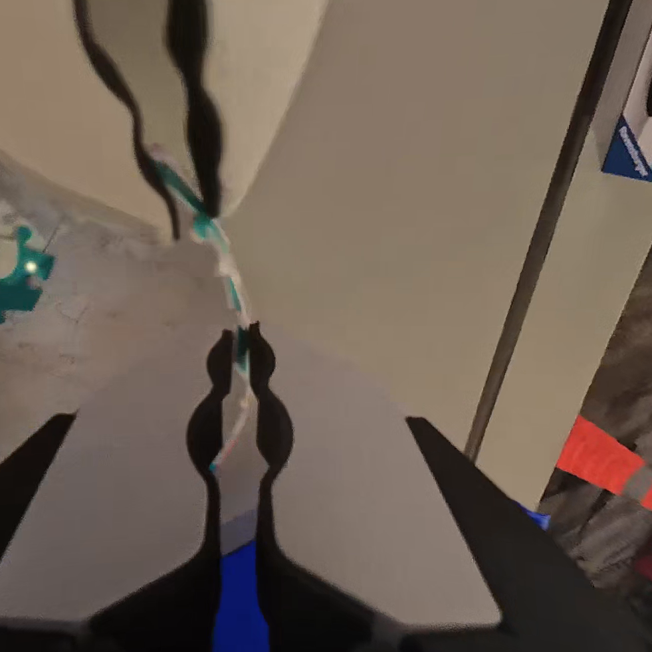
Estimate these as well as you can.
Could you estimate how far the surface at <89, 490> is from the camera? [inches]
3 inches
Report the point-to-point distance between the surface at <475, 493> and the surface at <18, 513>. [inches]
3 inches
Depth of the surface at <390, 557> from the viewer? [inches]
3 inches
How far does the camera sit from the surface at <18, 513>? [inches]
3 inches
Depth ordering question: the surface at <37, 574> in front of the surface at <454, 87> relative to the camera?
Yes
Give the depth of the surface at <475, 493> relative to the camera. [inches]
3 inches
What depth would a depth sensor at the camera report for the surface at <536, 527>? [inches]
3 inches
